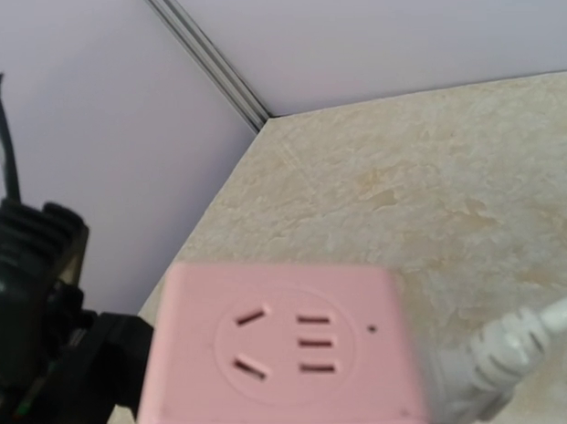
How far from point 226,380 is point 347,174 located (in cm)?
51.9

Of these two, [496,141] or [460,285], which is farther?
[496,141]

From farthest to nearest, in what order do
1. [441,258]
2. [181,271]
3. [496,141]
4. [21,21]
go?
[21,21] > [496,141] > [441,258] > [181,271]

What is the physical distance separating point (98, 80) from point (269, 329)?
2.206 feet

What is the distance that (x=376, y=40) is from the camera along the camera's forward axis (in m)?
0.598

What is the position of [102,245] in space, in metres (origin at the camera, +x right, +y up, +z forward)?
(-0.274, -0.051, 0.677)

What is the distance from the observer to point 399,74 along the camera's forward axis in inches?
24.62

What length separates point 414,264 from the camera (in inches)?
17.16

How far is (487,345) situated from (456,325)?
0.287 metres

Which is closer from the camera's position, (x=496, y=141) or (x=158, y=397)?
(x=158, y=397)

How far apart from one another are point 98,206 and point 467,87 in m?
0.548

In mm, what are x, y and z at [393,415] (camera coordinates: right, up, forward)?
(22, -40, 86)

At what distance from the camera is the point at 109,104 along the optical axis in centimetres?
68.1

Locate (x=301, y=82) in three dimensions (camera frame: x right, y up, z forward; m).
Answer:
(0.030, 0.212, 0.746)

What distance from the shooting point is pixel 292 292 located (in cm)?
10.8

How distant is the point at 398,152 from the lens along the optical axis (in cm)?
56.1

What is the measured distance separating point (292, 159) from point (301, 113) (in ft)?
0.397

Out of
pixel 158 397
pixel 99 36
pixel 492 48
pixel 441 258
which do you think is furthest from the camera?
pixel 99 36

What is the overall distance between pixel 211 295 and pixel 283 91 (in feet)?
2.357

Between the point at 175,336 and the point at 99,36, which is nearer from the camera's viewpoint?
the point at 175,336

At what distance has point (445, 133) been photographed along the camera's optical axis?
532 millimetres

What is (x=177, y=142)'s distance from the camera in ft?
2.517

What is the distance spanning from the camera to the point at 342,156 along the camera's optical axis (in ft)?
2.053
